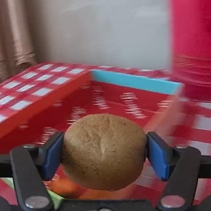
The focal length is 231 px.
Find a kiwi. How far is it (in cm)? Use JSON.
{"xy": [103, 152], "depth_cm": 10.7}
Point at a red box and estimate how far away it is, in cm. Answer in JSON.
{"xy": [49, 110], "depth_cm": 33.8}
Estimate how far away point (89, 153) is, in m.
0.107
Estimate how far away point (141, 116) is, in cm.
35.9
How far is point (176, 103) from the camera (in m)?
0.305
